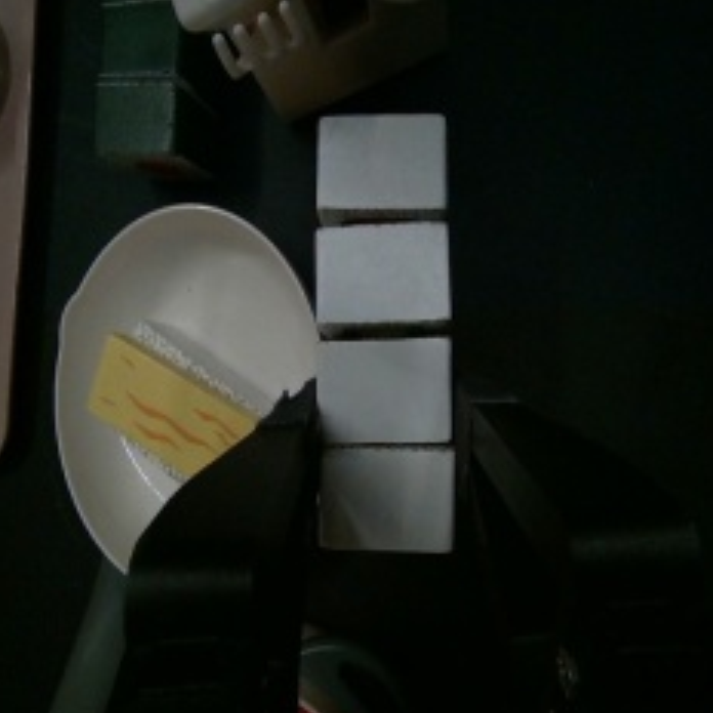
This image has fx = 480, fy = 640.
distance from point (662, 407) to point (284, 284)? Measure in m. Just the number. 0.155
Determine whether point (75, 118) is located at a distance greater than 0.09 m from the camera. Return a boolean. true
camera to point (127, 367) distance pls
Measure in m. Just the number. 0.200
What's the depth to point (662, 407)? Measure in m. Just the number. 0.189
